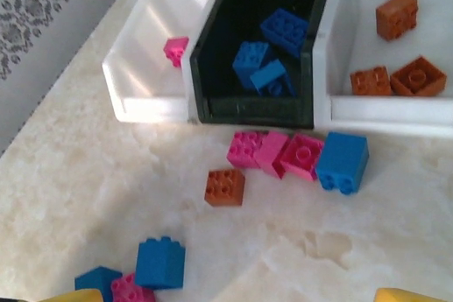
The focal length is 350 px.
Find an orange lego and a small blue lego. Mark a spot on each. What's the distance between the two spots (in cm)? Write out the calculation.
Orange lego: at (397, 14), depth ≈ 31.8 cm
Small blue lego: at (270, 80), depth ≈ 31.8 cm
Difference in the image plane ≈ 13.4 cm
Depth difference = 31.8 − 31.8 = 0.0 cm
Distance = √(difference in the image plane² + depth difference²) = √(13.4² + 0.0²) = 13.4 cm
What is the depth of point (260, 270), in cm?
29.6
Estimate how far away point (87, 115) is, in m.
0.493
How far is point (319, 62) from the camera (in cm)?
27.6
